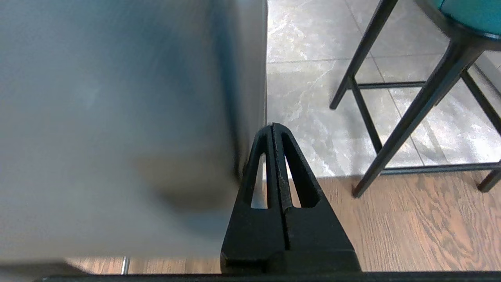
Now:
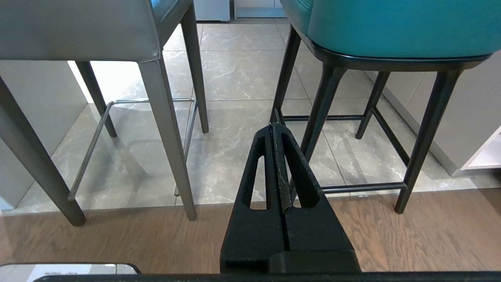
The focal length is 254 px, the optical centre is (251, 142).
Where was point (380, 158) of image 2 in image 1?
[460, 127]
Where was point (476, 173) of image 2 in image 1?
out of view
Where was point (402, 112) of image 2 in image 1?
[489, 73]
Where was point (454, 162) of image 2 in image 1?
out of view
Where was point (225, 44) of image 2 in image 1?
out of view
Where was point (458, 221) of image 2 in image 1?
out of view
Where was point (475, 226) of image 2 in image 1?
out of view
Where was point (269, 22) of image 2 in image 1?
out of view
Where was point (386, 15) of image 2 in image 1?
out of view
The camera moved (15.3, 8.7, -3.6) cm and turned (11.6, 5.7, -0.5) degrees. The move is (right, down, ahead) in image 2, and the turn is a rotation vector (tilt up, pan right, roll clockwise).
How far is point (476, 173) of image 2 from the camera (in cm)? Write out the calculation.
In image 1: out of view, so can't triangulate
Depth by eye ≈ 98.8 cm
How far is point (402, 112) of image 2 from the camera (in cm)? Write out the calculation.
In image 1: (489, 73)
Lens distortion: small
With the camera's turn undone = (489, 73) rotated by (-11.6, -5.7, 0.5) degrees = (440, 131)
Parallax in x = 440 - 402 = 38 px
Pixels from centre = 440 - 251 = 189 px
Depth = (focal length × move right - pixels from centre × move ahead) / parallax = (254 × 15.3 - 189 × (-3.6)) / 38 = (3886.2 - (-680.4)) / 38 = 4566.6 / 38 = 120.2 cm
